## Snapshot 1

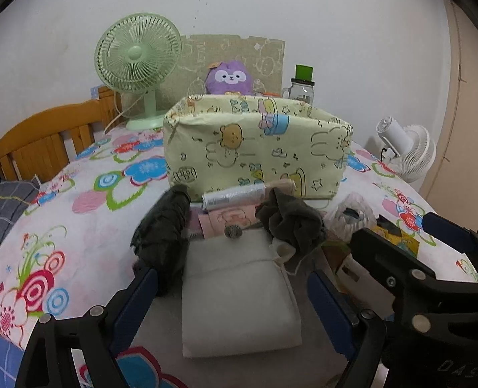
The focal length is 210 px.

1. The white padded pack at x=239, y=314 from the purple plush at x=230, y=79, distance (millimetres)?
589 millimetres
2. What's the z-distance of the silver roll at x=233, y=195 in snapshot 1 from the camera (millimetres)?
199 millimetres
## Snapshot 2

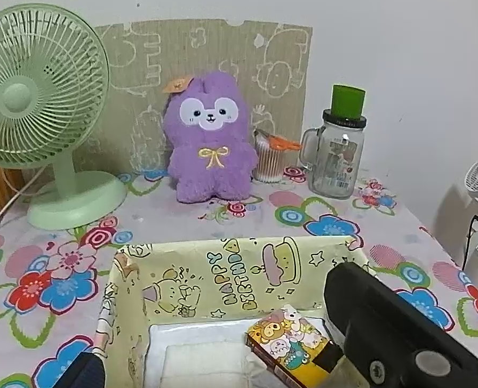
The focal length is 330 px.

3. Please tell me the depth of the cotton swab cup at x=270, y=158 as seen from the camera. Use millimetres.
559 millimetres
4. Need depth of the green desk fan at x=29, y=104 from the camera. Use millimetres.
312 millimetres
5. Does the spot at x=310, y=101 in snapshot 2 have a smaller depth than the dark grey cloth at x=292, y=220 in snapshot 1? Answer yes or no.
no
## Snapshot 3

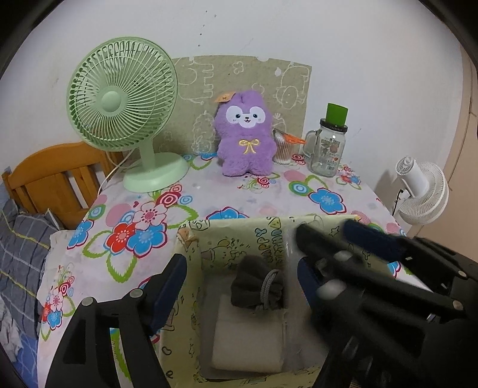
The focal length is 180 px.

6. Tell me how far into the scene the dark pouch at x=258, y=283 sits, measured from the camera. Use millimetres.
162 millimetres
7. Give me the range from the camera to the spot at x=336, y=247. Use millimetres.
86 millimetres
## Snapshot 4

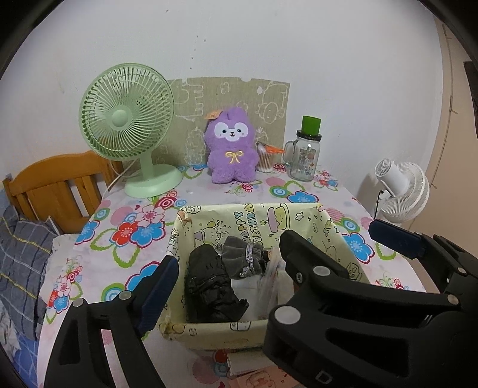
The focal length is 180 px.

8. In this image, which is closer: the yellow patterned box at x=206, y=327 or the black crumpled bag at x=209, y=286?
the yellow patterned box
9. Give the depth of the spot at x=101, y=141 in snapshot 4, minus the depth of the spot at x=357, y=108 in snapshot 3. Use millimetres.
-164 millimetres
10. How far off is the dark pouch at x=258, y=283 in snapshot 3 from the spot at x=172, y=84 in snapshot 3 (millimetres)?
309 millimetres
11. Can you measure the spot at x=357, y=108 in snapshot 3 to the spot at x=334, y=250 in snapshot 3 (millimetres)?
602 millimetres
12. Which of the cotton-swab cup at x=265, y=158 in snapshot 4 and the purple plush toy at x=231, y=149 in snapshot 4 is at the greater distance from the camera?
the cotton-swab cup
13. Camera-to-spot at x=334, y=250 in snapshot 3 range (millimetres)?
87 millimetres
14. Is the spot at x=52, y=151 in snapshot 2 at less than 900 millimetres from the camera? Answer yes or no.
yes
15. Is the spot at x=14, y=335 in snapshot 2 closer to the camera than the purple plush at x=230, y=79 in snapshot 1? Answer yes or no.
yes
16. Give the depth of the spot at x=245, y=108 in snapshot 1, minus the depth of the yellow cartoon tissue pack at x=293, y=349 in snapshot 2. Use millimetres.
77 millimetres
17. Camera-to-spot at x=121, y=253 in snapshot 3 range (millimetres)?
242 millimetres
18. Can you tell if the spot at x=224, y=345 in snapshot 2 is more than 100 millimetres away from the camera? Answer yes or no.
yes
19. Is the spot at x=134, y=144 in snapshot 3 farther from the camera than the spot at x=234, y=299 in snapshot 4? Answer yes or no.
yes
